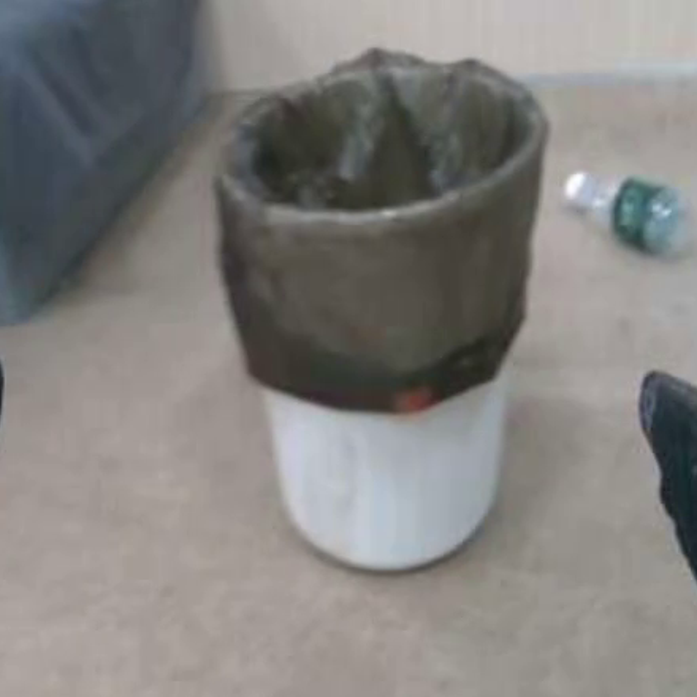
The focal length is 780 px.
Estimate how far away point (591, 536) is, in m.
0.648
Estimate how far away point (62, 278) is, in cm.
114.4
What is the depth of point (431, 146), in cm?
70.1
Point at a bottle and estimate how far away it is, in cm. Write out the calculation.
Location: (643, 213)
Endpoints: (564, 188), (687, 229)
Apparent size = √((687 - 564)² + (229 - 188)²) = 130 px
Real size ≈ 16.4 cm
Distance from the camera = focal length × real size / apparent size = 780 × 16.4 / 130 = 98.4 cm
